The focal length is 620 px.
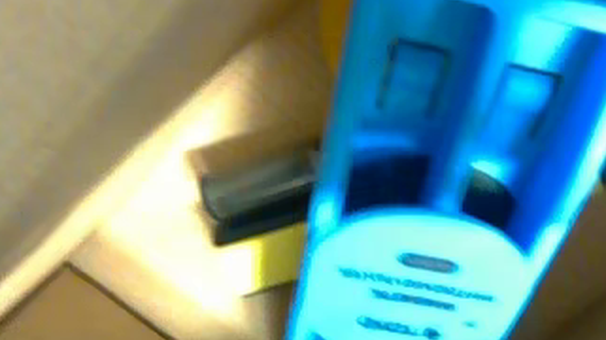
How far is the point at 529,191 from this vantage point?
0.392 feet

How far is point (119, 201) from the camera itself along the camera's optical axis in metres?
0.19

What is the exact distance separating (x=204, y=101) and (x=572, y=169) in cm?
10.5

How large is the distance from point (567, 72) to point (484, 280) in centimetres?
4.7

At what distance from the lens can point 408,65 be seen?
0.11 meters

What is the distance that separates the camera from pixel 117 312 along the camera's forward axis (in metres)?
0.20

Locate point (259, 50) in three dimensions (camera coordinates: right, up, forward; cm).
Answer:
(-1.1, 3.2, 17.1)

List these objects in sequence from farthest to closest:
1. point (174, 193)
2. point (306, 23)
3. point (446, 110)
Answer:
point (174, 193) → point (306, 23) → point (446, 110)

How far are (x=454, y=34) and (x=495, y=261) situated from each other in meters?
0.05

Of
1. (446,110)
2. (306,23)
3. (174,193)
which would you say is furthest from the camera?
(174,193)

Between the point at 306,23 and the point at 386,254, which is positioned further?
the point at 306,23

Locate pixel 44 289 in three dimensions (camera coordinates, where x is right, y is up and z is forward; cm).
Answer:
(-7.4, -3.5, 18.8)

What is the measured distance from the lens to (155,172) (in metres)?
0.19

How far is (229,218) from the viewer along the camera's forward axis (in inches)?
6.80

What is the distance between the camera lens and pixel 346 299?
137 millimetres

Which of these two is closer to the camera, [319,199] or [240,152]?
[319,199]

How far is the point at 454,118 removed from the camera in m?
0.11

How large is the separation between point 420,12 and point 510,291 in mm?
64

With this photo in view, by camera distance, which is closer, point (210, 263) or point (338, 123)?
point (338, 123)

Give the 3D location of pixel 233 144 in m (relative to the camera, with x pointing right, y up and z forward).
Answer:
(-0.019, 0.007, 0.181)

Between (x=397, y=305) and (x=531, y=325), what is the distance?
0.256 feet

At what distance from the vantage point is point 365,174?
0.404ft

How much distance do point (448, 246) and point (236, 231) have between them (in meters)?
0.07
